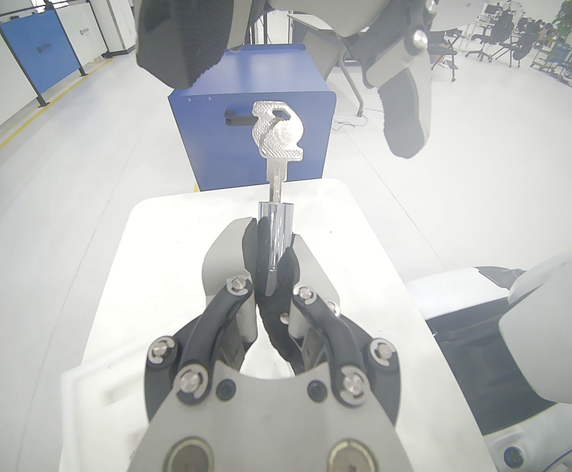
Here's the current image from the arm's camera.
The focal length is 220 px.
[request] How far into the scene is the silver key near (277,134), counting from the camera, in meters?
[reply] Roughly 0.111m from the viewpoint.
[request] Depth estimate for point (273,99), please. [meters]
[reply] 0.518m, roughly.
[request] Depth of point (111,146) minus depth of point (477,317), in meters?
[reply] 1.324m more distance.
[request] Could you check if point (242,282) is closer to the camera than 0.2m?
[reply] yes
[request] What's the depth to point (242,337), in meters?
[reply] The depth is 0.088m.
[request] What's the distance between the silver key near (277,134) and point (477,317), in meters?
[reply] It comes to 0.864m.
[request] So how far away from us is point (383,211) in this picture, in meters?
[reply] 1.454m.
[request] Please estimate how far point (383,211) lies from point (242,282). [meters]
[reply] It comes to 1.580m.
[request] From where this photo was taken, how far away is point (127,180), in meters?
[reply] Estimated at 1.635m.
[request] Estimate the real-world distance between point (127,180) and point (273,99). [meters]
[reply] Straight line: 1.605m.
